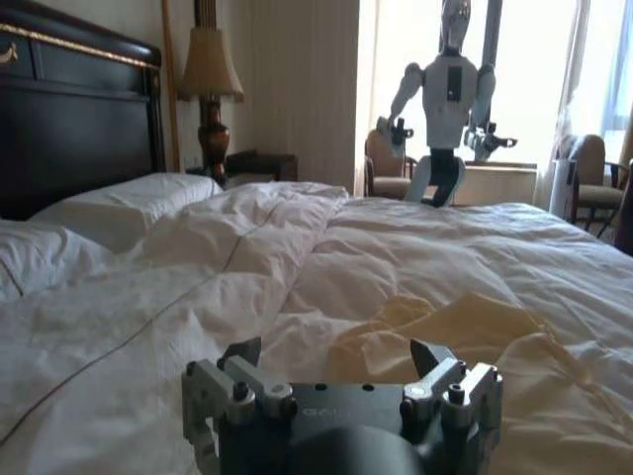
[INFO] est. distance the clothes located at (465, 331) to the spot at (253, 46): 3.49 meters
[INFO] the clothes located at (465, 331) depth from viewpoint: 0.56 meters
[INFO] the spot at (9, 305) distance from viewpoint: 0.63 meters
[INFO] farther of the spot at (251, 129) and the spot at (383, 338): the spot at (251, 129)
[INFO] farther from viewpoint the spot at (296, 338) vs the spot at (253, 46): the spot at (253, 46)
